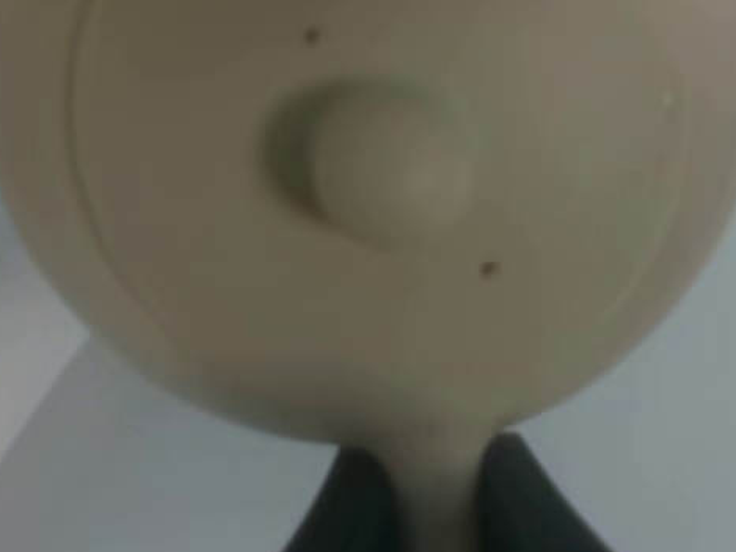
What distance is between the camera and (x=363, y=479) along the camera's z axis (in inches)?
4.09

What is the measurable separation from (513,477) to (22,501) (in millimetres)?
226

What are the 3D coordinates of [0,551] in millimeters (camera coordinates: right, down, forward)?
(-110, 83, 297)

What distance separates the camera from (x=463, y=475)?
0.336 feet

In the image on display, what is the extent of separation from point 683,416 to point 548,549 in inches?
8.09

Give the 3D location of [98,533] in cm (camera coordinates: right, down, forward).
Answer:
(-7.9, 7.6, 28.9)

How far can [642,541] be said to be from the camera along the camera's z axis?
0.295m

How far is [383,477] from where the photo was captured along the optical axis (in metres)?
0.105

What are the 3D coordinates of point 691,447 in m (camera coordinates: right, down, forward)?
(0.095, 0.050, 0.282)

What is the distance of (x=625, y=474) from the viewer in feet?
0.945

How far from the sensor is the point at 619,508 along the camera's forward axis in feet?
0.959

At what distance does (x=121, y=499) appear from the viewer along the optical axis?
28.3 centimetres

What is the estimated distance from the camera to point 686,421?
10.99 inches

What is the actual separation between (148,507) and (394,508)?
193 millimetres

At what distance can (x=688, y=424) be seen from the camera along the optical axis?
0.917ft
